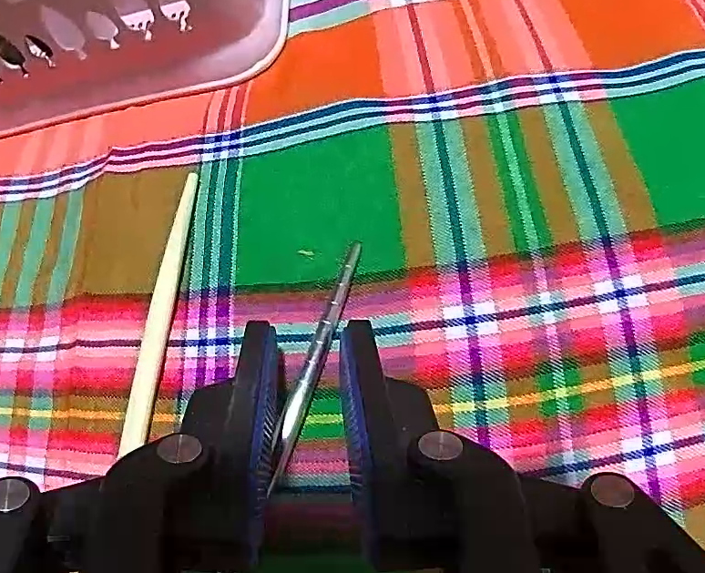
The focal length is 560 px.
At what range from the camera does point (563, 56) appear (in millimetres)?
149

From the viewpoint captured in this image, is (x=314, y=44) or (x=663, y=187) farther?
(x=314, y=44)

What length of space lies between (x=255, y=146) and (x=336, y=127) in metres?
0.03

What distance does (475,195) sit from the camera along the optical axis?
14.0cm

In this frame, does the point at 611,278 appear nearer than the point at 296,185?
Yes

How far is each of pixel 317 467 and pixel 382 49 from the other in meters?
0.12

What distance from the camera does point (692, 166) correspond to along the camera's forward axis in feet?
0.42

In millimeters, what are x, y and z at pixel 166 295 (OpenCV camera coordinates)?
(-49, 3, 142)

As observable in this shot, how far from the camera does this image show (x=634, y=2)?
15.0 cm

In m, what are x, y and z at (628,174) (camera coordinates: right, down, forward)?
(0.072, -0.026, 0.131)

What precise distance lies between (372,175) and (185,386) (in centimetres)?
7.4

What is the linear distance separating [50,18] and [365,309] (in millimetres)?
138

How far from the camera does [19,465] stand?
0.443ft

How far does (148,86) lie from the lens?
18.0 cm

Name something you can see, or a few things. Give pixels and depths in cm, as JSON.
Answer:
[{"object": "wooden chopstick", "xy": [167, 290], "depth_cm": 14.3}]

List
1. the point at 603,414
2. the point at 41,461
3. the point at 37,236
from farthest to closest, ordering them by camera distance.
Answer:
the point at 37,236 > the point at 41,461 > the point at 603,414

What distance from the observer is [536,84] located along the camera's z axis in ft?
0.48

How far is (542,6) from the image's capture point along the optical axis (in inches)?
6.23
